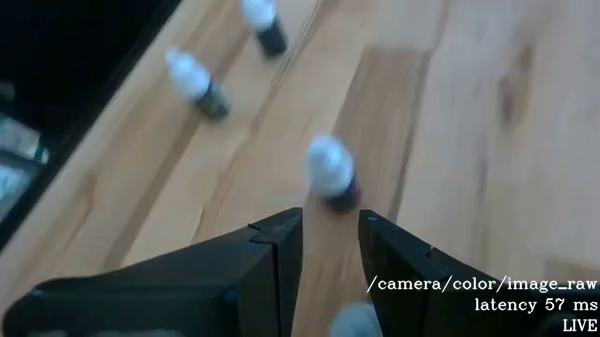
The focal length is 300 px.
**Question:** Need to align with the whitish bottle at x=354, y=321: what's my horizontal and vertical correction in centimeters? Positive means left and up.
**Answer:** [-0.9, -4.4]

